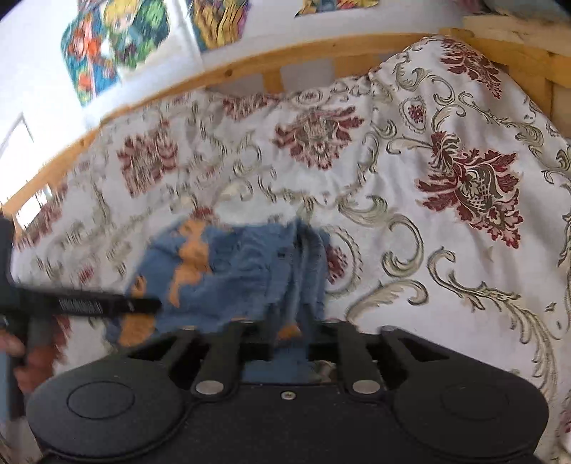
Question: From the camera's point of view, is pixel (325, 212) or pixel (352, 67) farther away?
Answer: Pixel (352, 67)

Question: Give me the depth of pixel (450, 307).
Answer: Roughly 18.0 cm

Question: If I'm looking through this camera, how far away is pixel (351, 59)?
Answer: Roughly 55.3 cm

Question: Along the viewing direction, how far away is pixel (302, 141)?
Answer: Roughly 43.3 cm

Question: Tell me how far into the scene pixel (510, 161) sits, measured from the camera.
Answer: Roughly 22.3 cm

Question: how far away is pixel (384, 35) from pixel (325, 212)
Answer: Roughly 56.0 cm

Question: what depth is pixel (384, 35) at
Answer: Roughly 49.3 cm

